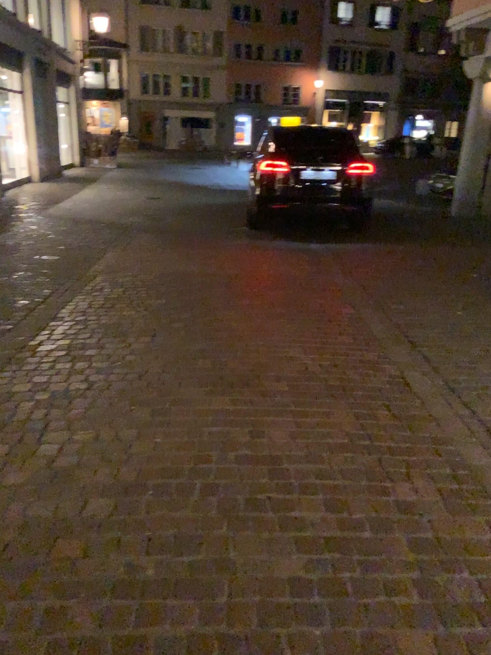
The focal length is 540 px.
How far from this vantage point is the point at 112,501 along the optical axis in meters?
2.16

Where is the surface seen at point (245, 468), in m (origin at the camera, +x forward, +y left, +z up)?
(2.40, 0.00, -0.66)

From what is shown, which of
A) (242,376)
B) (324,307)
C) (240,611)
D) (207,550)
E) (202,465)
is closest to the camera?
(240,611)

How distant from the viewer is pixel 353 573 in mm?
1831

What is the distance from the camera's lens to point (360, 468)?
2.44 metres

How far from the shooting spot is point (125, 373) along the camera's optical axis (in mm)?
3328

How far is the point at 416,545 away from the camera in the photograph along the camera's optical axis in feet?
6.50

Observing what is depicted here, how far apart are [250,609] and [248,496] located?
1.83 feet

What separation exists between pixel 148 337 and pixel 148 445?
1.45 m

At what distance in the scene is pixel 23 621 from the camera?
162cm

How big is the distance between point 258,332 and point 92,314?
140 cm

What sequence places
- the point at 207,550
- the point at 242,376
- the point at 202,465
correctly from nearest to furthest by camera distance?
the point at 207,550, the point at 202,465, the point at 242,376

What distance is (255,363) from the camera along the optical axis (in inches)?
138

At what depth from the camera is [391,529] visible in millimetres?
2051

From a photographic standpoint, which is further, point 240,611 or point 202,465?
point 202,465

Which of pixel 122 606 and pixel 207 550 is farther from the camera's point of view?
pixel 207 550

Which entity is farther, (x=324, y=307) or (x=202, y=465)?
(x=324, y=307)

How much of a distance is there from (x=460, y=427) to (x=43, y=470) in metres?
2.09

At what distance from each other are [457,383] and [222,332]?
5.44ft

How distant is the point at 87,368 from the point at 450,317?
9.89 feet

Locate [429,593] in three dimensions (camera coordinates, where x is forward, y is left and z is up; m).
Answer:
(1.77, -0.61, -0.89)

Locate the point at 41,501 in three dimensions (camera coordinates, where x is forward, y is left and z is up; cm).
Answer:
(216, 81, -72)

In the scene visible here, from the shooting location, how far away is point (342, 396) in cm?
312
